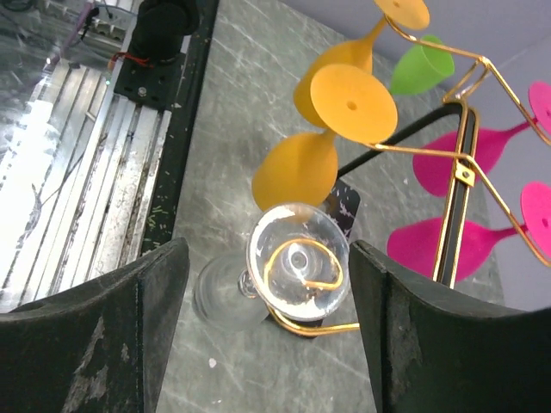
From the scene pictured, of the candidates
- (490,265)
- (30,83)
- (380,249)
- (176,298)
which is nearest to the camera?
(176,298)

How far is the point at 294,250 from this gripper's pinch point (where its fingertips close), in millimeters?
54

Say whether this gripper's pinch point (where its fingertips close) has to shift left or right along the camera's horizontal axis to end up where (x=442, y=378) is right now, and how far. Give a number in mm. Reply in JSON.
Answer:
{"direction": "right", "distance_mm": 34}

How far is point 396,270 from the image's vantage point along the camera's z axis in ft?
0.334

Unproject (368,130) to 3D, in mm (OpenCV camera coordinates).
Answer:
(65, -56, 257)

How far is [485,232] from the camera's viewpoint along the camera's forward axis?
1.128 feet

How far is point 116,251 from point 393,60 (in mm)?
789

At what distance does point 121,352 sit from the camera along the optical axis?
0.293ft

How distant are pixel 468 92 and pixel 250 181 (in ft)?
1.009

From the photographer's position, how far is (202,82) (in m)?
0.542

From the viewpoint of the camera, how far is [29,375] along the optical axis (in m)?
0.060

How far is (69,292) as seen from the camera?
0.289 feet

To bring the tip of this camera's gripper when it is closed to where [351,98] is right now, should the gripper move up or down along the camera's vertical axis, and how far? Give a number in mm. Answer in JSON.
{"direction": "up", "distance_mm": 101}

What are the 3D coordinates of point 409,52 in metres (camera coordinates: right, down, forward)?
(0.225, -0.267, 0.594)

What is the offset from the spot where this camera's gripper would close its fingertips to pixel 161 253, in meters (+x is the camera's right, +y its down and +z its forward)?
(-0.041, 0.001, -0.026)

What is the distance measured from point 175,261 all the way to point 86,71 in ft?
1.452

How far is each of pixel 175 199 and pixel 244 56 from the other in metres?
0.296

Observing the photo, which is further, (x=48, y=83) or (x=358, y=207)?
(x=358, y=207)

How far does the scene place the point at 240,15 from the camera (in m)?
0.624

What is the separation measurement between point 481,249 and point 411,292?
1.031ft

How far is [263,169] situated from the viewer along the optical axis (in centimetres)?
35.3

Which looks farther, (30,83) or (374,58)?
(374,58)

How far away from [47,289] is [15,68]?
0.277 meters

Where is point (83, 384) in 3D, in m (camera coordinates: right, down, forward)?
(-0.044, 0.039, 0.073)

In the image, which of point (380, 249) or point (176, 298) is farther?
point (380, 249)

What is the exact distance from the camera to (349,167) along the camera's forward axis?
0.518 m

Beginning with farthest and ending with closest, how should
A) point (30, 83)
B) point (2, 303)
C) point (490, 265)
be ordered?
point (490, 265)
point (30, 83)
point (2, 303)
